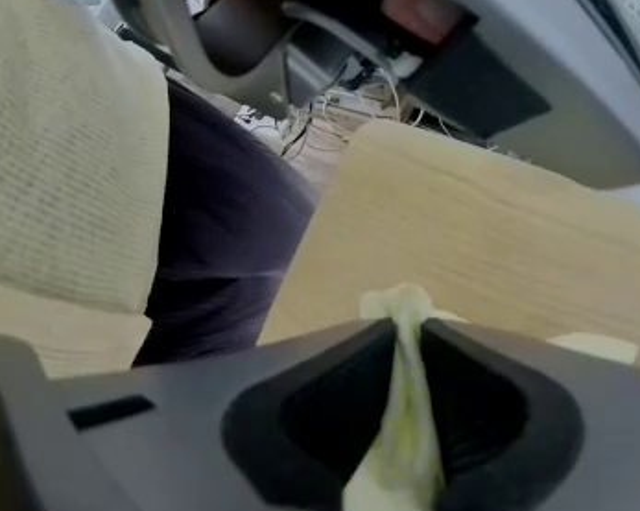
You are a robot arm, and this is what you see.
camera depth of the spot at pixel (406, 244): 7.0 inches
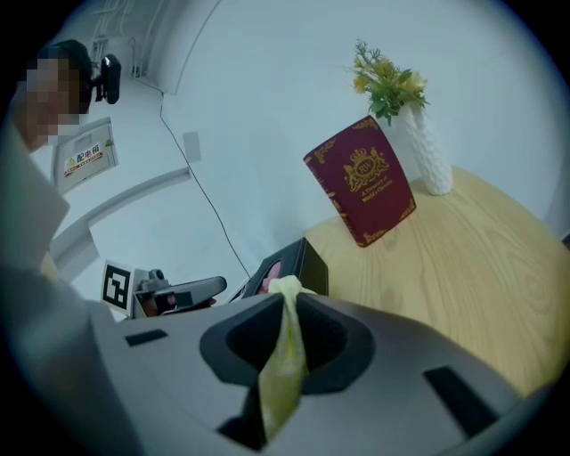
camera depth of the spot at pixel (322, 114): 13.8 inches
